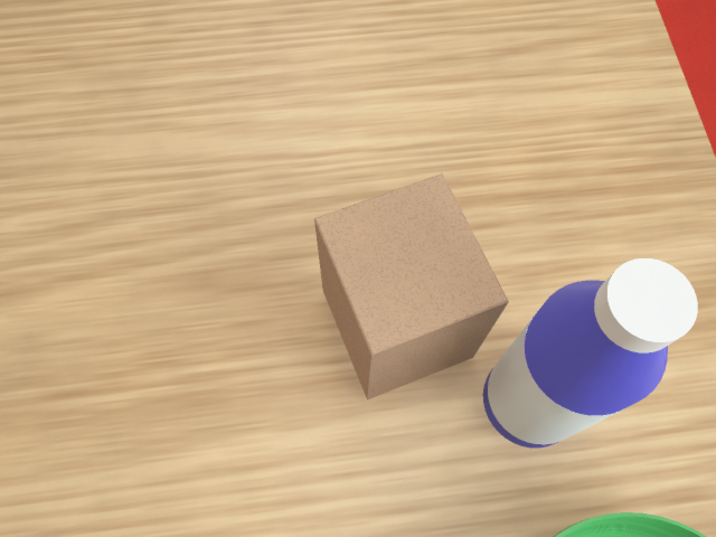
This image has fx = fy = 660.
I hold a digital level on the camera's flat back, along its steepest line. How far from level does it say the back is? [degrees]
approx. 23°
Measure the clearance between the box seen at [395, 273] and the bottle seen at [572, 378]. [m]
approx. 0.012 m
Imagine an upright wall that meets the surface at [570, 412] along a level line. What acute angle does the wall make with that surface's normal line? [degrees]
approx. 90°
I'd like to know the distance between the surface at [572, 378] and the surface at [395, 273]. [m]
approx. 0.089 m
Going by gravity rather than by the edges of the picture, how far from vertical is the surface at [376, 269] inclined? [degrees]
approx. 90°
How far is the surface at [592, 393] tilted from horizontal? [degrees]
approx. 67°
